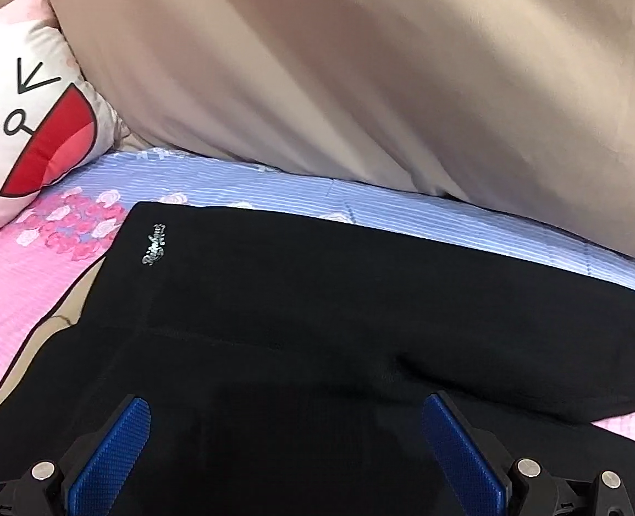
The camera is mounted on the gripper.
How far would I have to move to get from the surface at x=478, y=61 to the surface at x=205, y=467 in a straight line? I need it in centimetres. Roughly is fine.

36

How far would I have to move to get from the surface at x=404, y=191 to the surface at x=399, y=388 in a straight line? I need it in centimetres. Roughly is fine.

28

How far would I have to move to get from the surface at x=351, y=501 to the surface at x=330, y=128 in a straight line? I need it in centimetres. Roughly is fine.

35

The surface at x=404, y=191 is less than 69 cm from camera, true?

yes

